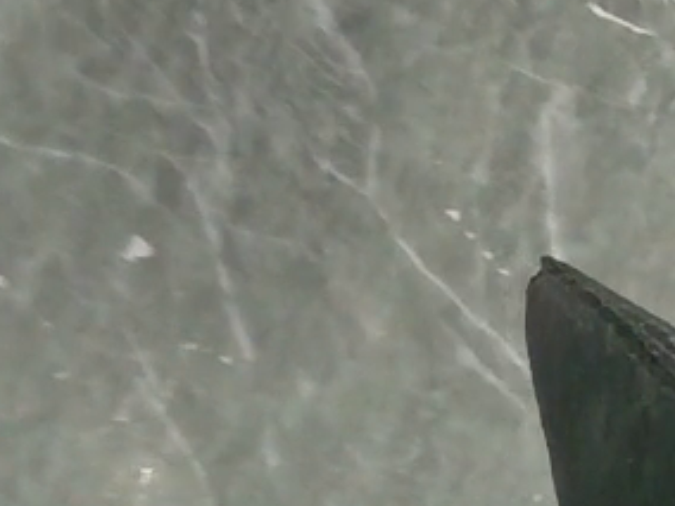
**Question:** In this image, which is closer: point (638, 336) or point (374, 272)?
a. point (638, 336) b. point (374, 272)
**Answer:** a

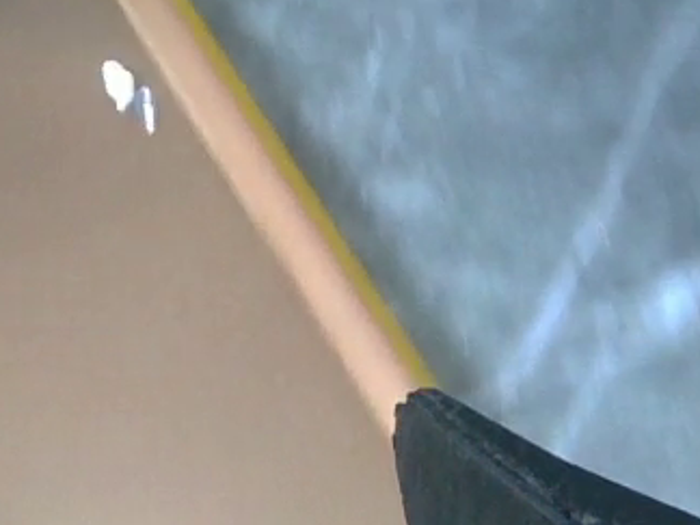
**Question:** In this image, which is closer: point (33, 415) or point (536, 11)?
a. point (33, 415) b. point (536, 11)
**Answer:** b

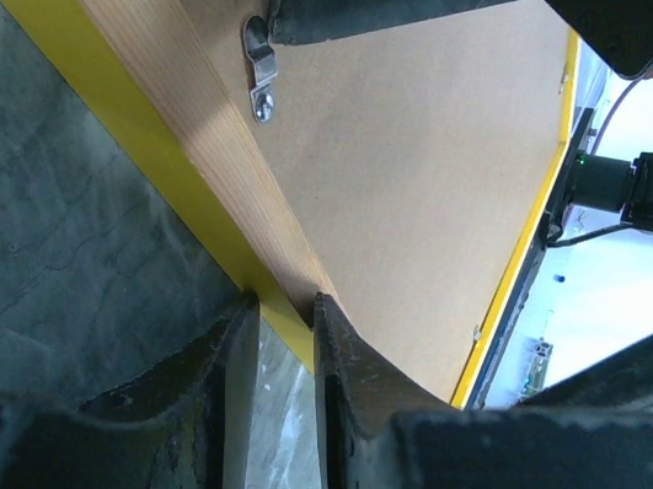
**Question:** In this image, which is closer: point (49, 449) or point (645, 101)?
a. point (645, 101) b. point (49, 449)
**Answer:** b

